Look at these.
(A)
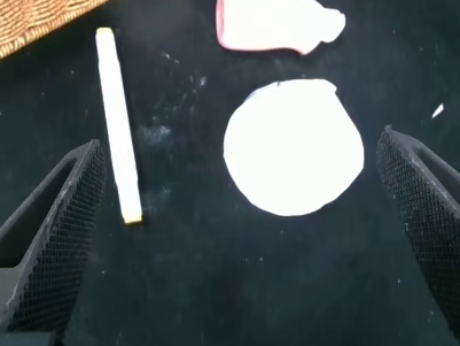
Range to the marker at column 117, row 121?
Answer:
Roughly 0.266 m
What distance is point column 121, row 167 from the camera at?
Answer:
Roughly 0.258 m
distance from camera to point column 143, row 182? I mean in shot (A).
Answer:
Roughly 0.272 m
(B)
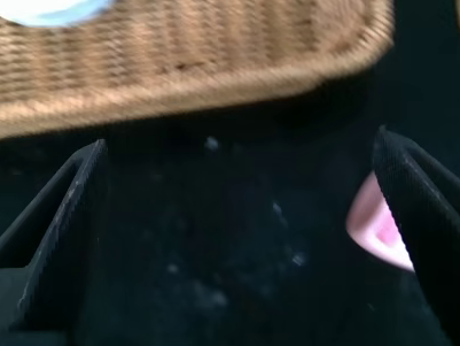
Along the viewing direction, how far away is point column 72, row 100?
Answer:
Roughly 0.150 m
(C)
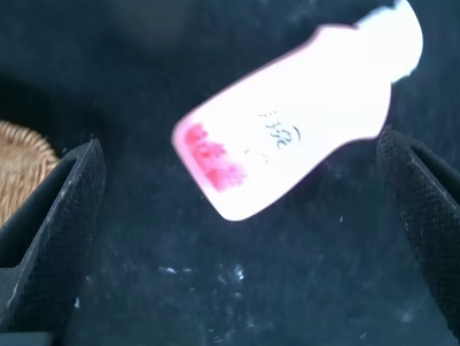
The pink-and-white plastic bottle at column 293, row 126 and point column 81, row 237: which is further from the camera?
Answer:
The pink-and-white plastic bottle at column 293, row 126
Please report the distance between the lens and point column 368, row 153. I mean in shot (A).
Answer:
Roughly 0.334 m
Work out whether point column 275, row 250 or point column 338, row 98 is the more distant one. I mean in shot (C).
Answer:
Point column 275, row 250
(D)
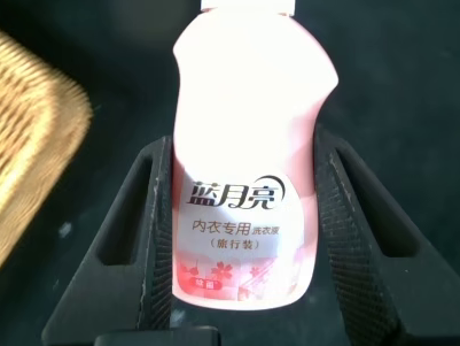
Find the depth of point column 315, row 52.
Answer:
Roughly 0.108 m
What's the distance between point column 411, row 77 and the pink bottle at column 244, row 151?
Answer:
Roughly 0.212 m
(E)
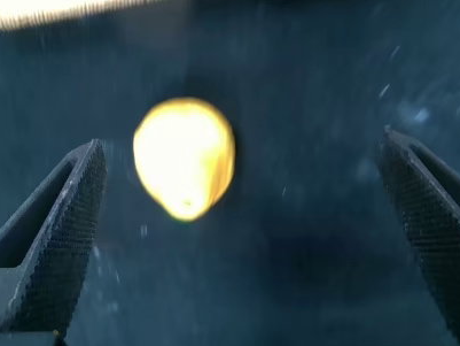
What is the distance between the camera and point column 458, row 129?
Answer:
Roughly 0.286 m
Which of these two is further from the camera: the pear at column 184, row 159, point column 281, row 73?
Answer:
Point column 281, row 73
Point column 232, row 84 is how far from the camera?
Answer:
Roughly 0.269 m
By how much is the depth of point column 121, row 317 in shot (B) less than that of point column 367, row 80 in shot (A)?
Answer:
0.132 m
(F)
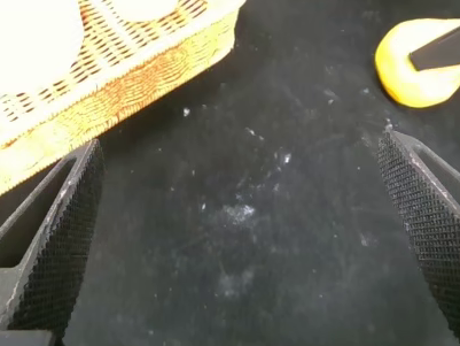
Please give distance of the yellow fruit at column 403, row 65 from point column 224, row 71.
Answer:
Roughly 0.146 m
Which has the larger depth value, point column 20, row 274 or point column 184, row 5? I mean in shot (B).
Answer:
Point column 184, row 5
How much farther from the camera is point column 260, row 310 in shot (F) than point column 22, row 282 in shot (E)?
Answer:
0.197 m
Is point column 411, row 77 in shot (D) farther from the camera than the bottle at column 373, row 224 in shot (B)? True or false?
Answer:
True
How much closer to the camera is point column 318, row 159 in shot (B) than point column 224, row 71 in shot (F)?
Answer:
0.082 m
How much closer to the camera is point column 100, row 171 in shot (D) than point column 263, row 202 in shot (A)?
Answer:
0.045 m
